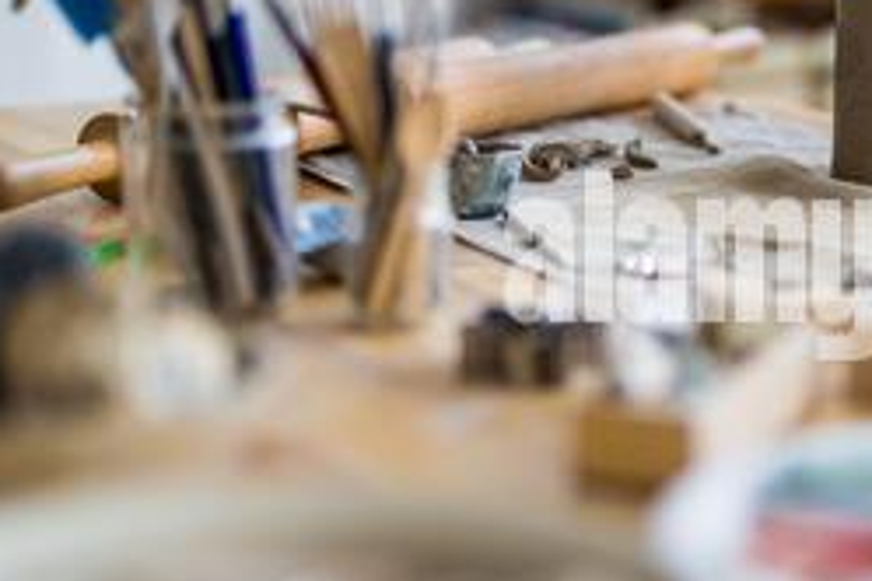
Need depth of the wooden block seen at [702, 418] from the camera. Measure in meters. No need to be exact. 1.4
